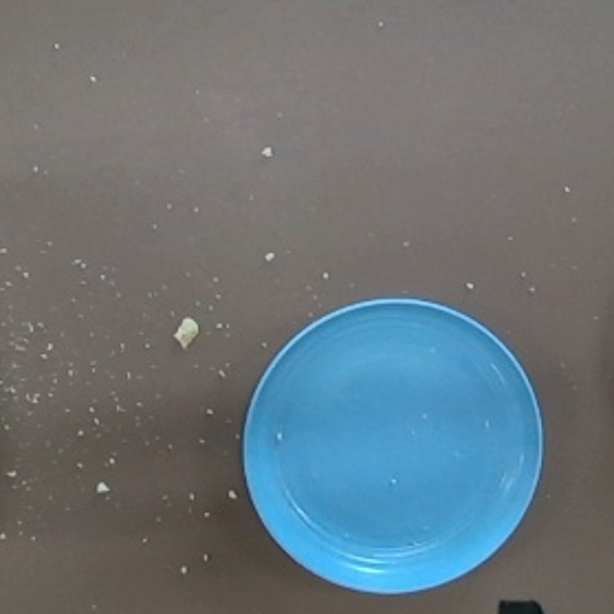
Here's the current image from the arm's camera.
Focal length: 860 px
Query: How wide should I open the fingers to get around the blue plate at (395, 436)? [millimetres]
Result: Close to 198 millimetres.
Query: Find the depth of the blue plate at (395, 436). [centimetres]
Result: Somewhere near 57.8 centimetres.
